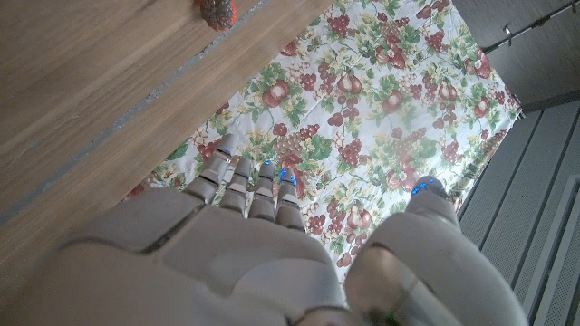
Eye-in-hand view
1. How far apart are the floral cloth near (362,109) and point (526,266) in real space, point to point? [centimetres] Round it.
Roughly 128 centimetres
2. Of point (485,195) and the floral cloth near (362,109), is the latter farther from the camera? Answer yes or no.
No
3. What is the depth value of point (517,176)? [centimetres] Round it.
Roughly 143 centimetres
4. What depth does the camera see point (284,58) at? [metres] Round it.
Roughly 0.63 metres
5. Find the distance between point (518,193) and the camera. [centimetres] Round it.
Roughly 136 centimetres
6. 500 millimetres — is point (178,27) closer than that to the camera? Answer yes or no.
Yes
